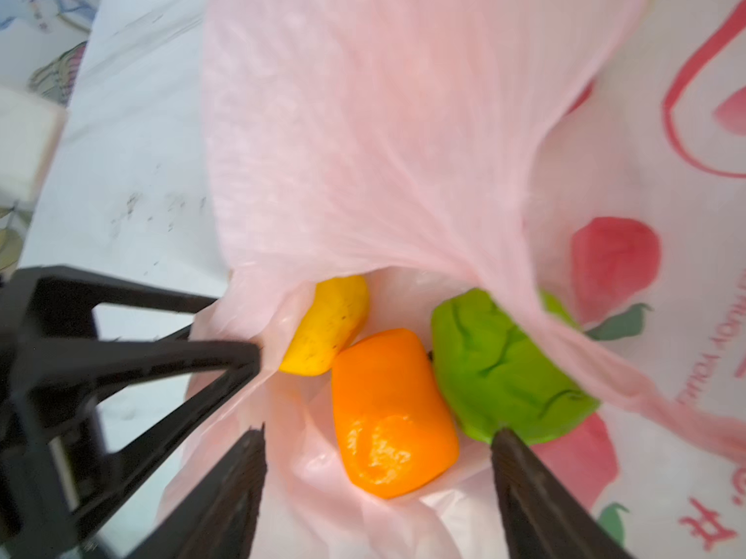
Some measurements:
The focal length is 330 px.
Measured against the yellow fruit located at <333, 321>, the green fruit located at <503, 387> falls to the right in the image.
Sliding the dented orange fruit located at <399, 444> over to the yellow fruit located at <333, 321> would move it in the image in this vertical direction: up.
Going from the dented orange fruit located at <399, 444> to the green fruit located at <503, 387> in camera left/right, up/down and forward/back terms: 3.9 cm to the right, 2.7 cm up and 1.4 cm back.
